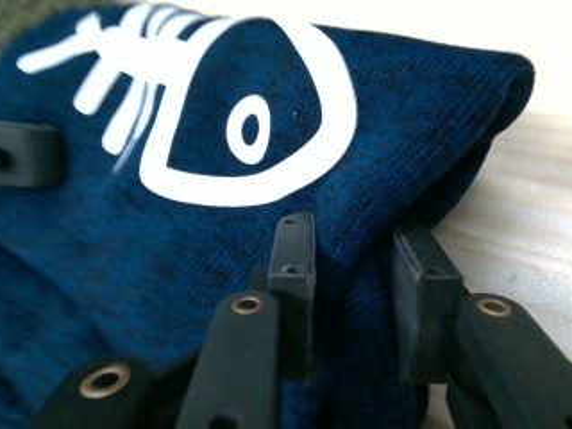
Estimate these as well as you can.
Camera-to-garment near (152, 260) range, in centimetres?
10.8 cm
